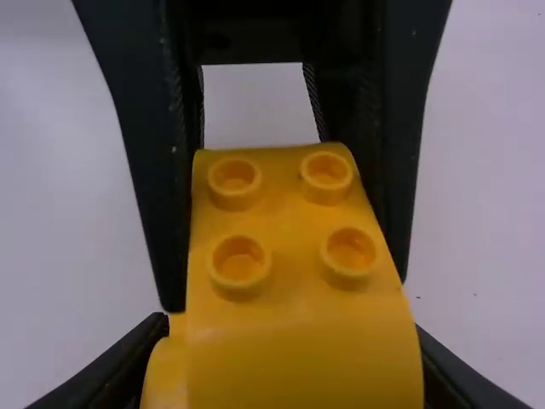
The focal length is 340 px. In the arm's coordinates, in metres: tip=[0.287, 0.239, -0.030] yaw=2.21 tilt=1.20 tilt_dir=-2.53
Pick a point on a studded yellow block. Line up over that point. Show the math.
Studded yellow block: pixel (284, 217)
Where the gripper would land: (276, 330)
Error right in the image ≈ -0.001 m
Error up in the image ≈ 0.001 m
Image right, in the arm's axes = (cos(yaw), sin(yaw)) = (cos(2.21), sin(2.21)) = (-0.597, 0.803)
Image up, in the arm's axes = (-sin(yaw), cos(yaw)) = (-0.803, -0.597)
Move = error right * image right + error up * image up = -0.001 * (-0.597, 0.803) + 0.001 * (-0.803, -0.597) = (0.000, -0.001) m
Target = tip + move = (0.287, 0.239) + (0.000, -0.001) = (0.287, 0.238) m
Distance to move = sqrt(0.000^2 + (-0.001)^2) = 0.001 m
Already lined up (within 0.02 m)? 0.001 < 0.02, so yes
